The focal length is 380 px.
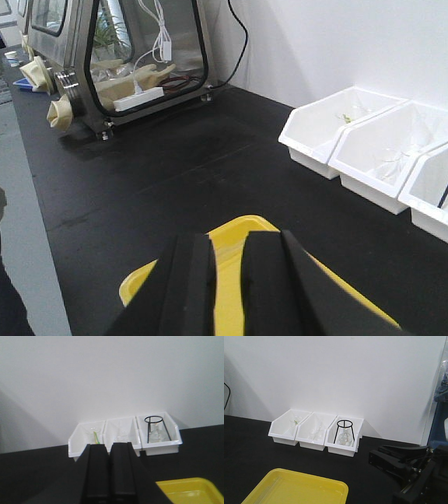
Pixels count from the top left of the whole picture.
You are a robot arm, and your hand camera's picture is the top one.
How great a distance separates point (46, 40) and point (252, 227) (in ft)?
3.323

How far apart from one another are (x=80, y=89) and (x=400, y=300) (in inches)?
38.08

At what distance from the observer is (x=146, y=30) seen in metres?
1.197

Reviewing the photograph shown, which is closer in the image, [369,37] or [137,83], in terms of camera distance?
[369,37]

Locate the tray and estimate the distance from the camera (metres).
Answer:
(229, 255), 0.657 metres

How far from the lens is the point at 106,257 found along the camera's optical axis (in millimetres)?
711

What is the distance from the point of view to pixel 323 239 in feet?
2.146

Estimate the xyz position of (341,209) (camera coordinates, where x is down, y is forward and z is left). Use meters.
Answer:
(0.075, 0.717, -0.217)

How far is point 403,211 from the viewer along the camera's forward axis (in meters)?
0.681

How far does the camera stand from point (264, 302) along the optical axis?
0.092 meters

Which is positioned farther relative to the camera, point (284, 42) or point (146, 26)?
point (146, 26)

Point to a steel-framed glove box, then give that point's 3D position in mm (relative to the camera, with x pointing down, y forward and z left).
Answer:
(110, 44), at (-380, 1182, 350)

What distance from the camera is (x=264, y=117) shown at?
3.783 ft

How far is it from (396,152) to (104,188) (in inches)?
26.07

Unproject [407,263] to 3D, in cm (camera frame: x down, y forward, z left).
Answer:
(14.1, 58.2, -27.2)

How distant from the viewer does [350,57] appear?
90.5cm

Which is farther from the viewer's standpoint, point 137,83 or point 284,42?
point 137,83

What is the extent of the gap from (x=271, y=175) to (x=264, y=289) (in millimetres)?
769

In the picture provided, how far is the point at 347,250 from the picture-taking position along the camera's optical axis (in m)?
0.626
